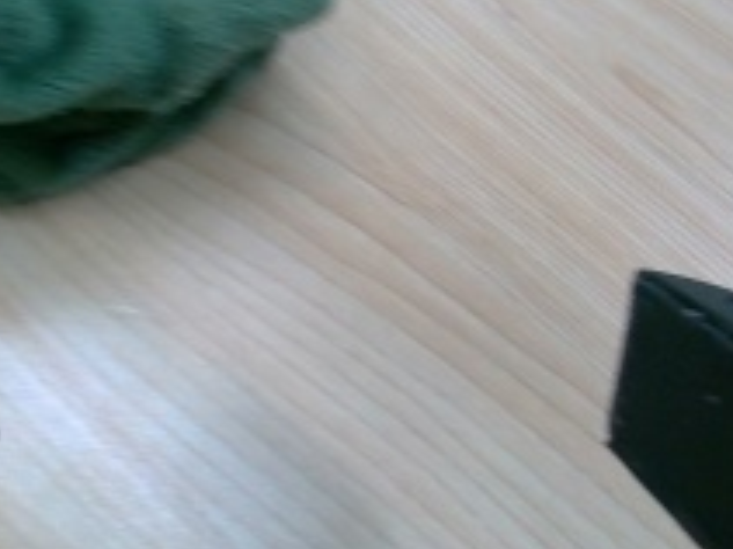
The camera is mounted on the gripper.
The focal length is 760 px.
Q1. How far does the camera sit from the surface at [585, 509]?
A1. Maybe 0.166 m.

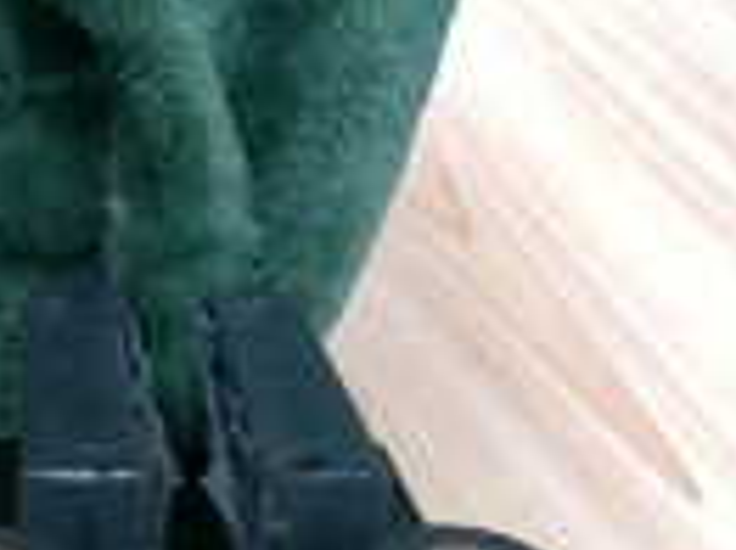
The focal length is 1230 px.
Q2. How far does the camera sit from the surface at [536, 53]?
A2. Maybe 0.318 m.

